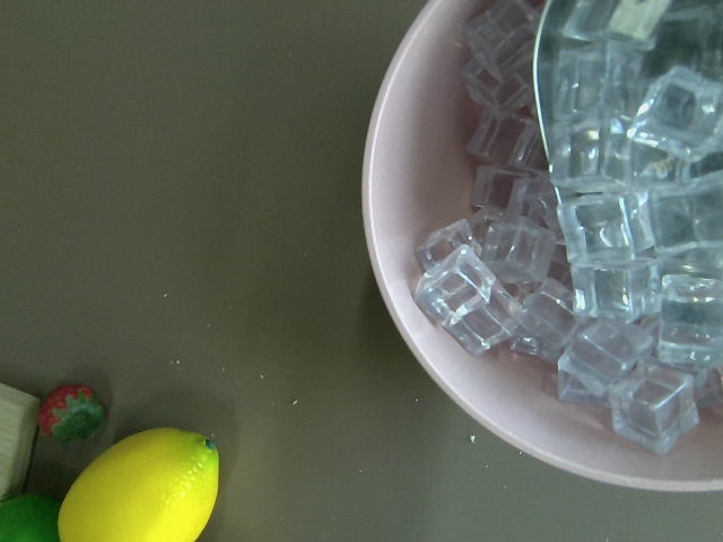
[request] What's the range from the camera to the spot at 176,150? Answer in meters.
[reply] 0.302 m from the camera.
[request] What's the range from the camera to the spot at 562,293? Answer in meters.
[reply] 0.210 m from the camera.
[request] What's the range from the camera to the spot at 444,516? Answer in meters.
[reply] 0.286 m from the camera.
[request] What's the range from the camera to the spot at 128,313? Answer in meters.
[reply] 0.312 m from the camera.
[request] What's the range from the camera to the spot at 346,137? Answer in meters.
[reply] 0.285 m from the camera.
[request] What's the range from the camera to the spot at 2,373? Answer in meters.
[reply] 0.328 m from the camera.
